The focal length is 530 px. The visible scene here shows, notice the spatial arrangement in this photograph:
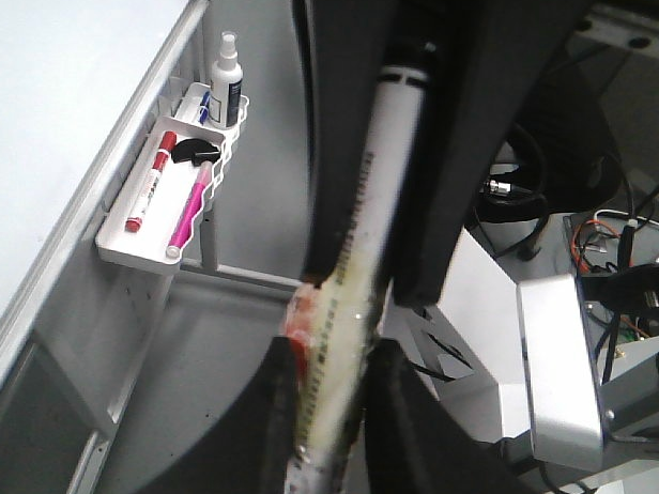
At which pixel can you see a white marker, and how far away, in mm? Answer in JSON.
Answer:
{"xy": [361, 250], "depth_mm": 100}

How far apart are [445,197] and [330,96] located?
0.027 metres

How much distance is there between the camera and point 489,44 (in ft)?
0.298

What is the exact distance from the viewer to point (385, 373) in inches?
3.81

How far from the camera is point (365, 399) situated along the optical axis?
0.337 feet

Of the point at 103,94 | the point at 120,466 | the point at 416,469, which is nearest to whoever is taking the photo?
the point at 416,469

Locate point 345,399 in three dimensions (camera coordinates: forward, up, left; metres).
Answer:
(0.099, -0.028, -0.003)

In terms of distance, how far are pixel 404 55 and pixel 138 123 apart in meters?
0.392

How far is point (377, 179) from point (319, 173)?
11mm

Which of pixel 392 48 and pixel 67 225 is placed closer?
pixel 392 48

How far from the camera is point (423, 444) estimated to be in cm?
7.6

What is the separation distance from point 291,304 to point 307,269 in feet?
0.034

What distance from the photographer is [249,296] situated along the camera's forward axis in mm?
1213

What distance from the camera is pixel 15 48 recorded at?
0.354m

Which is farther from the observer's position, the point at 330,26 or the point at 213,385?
the point at 213,385

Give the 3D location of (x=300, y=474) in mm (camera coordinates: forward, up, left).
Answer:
(98, -41, 5)

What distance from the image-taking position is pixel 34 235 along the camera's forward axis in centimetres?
34.8

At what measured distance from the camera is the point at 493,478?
6.9 cm
